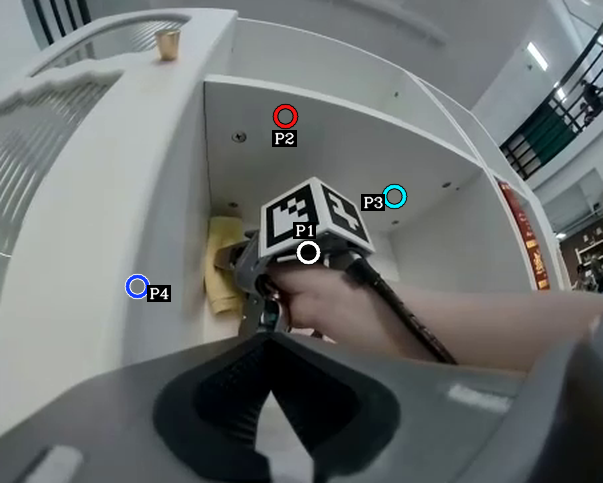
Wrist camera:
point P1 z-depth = 6.5 in.
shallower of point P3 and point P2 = Point P2.
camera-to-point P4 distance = 2.3 in.
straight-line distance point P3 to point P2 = 8.7 in.
